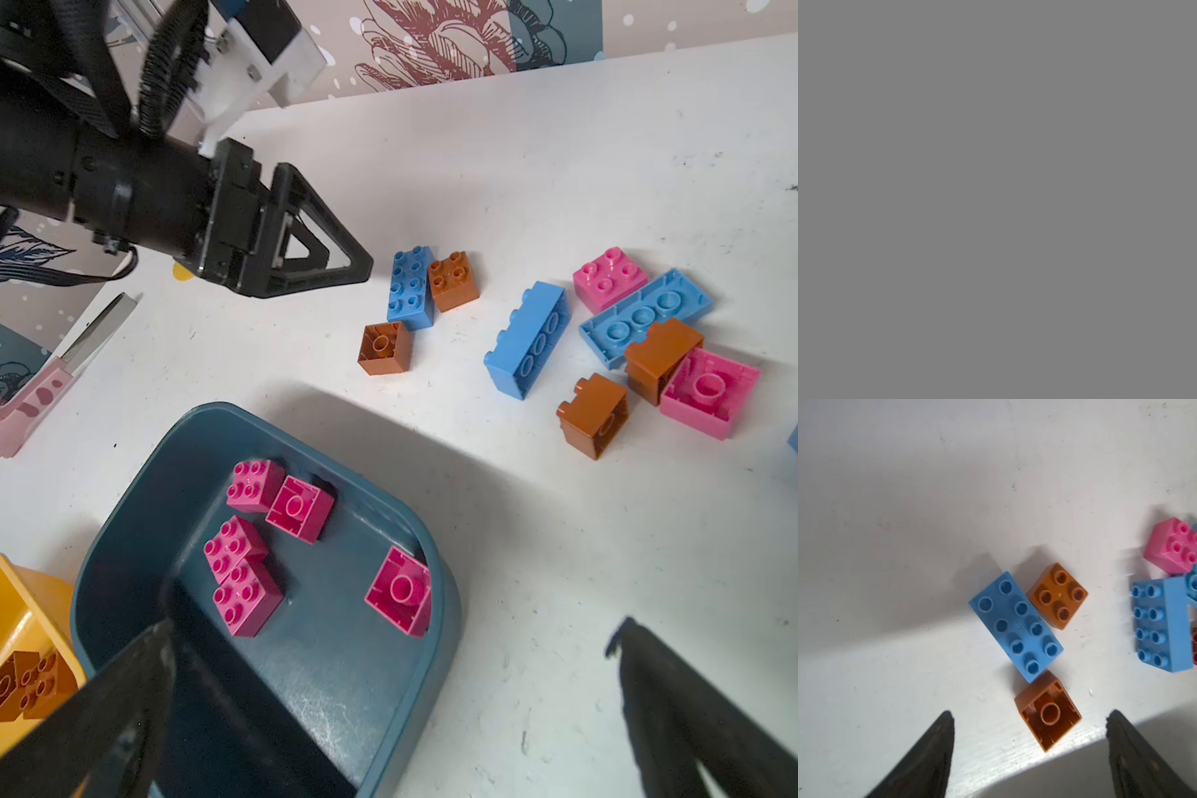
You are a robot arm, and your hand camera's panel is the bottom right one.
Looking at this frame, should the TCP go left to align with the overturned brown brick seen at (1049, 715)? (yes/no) No.
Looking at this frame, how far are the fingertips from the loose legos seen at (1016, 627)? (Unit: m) It's 0.060 meters.
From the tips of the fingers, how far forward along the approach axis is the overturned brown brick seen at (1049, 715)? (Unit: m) Looks like 0.038 meters.
